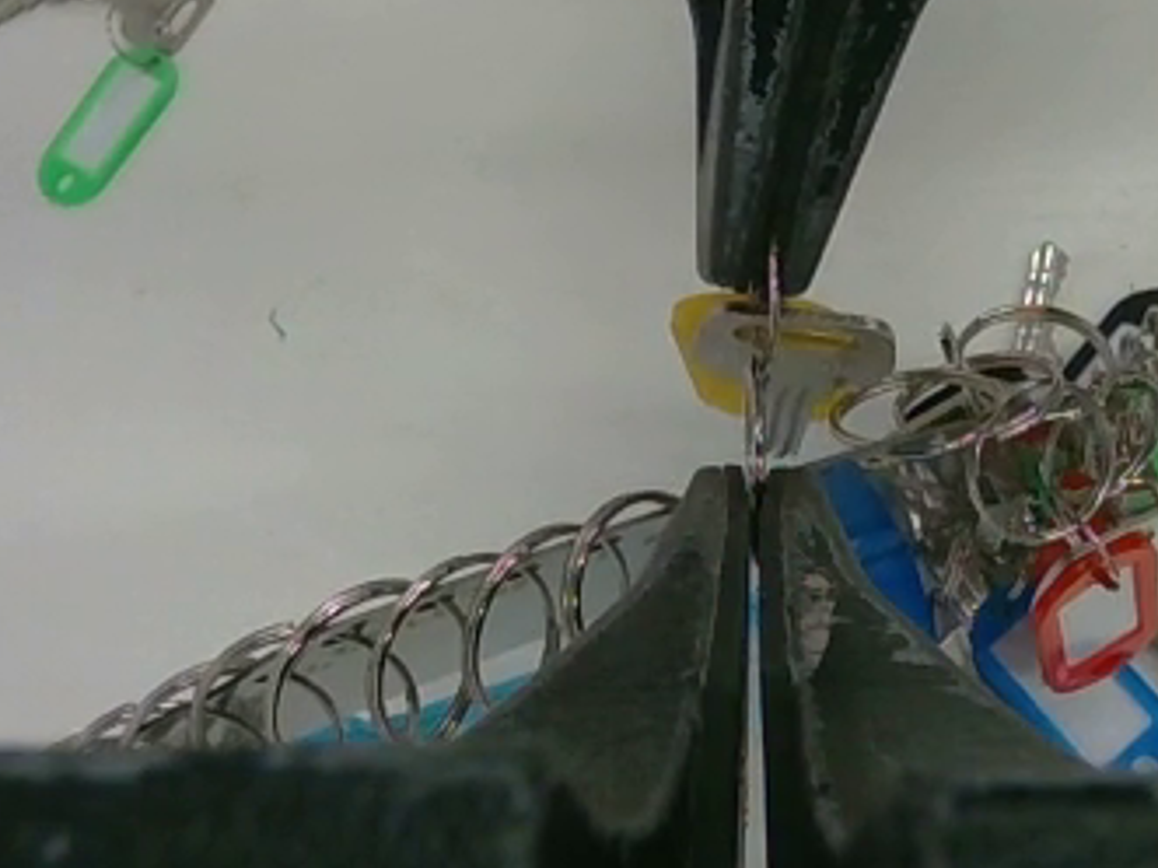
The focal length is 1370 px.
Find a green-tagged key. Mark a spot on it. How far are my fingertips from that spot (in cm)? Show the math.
Where the fingertips would meet: at (755, 496), depth ~ 14.9 cm
Green-tagged key: at (131, 96), depth ~ 36.1 cm
Forward = object depth - fingertip depth = 36.1 - 14.9 = 21.2 cm
Right of the fingertips ~ -16.9 cm
Down from the fingertips ~ -7.9 cm
Straight-line distance = sqrt(forward**2 + right**2 + down**2) = sqrt(21.2**2 + (-16.9)**2 + (-7.9)**2) = 28.2 cm
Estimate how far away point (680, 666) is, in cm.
9.0
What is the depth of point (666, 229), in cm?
31.4
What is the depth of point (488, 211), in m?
0.33
